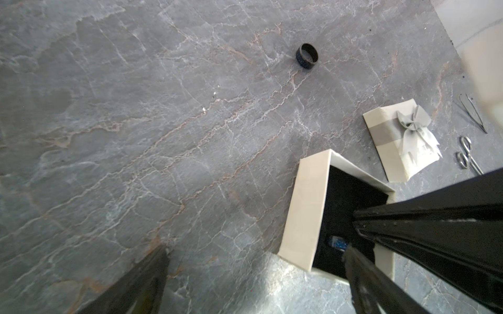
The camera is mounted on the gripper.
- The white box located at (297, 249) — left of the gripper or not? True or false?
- False.
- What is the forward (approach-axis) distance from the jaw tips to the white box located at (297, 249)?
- Approx. 0.9 centimetres.
